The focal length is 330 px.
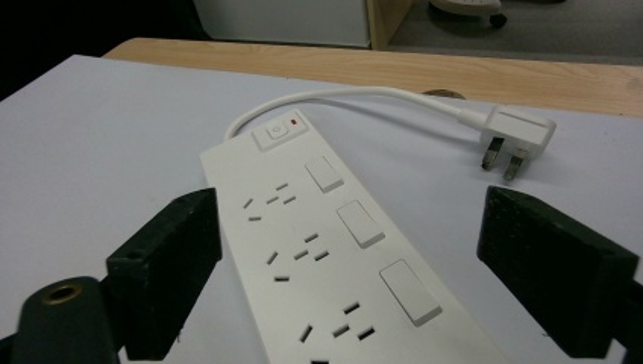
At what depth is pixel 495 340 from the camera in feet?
0.50

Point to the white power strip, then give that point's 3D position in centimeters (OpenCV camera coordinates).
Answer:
[334, 251], at (0.7, 3.6, 17.0)

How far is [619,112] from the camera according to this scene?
24.9 centimetres

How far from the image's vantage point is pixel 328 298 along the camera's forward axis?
0.509 ft

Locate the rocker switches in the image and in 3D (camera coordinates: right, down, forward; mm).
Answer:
[363,223], at (23, 22, 176)

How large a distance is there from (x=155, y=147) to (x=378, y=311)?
0.26 metres

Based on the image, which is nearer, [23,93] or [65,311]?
[65,311]

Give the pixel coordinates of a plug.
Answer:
[511, 137]

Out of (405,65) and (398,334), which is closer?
(398,334)

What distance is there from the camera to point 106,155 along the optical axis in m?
0.31

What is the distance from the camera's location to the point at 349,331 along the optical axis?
0.14 meters

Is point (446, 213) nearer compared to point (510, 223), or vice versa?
point (510, 223)

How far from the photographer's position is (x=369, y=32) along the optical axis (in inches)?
55.36

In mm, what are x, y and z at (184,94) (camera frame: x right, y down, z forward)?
(-149, -95, 360)

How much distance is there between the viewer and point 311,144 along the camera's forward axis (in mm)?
228

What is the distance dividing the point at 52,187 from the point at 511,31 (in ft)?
5.62

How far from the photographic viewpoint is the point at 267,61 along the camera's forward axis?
41.6 cm

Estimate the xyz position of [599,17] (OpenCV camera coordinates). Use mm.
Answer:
(1176, -693, 1384)

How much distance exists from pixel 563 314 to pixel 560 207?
14.0 centimetres

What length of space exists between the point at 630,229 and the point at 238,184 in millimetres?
222
